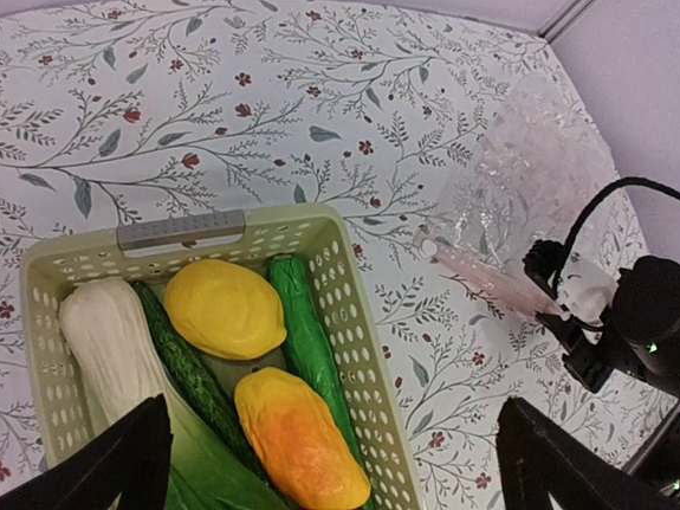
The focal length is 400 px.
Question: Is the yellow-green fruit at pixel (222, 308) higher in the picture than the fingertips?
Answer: yes

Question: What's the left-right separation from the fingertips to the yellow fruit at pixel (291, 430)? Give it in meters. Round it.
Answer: 0.03 meters to the left

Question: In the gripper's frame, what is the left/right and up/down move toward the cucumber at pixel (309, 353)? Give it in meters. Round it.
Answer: 0.02 meters to the left and 0.12 meters down

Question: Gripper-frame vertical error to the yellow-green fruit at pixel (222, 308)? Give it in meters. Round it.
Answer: 0.07 meters down

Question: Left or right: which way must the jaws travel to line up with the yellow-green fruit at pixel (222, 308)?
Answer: left

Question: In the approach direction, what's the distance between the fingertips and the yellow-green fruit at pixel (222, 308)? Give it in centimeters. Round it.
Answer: 13 centimeters

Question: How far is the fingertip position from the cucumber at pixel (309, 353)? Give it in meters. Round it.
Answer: 0.19 meters

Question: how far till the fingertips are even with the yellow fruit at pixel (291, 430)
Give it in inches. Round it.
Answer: 3 inches

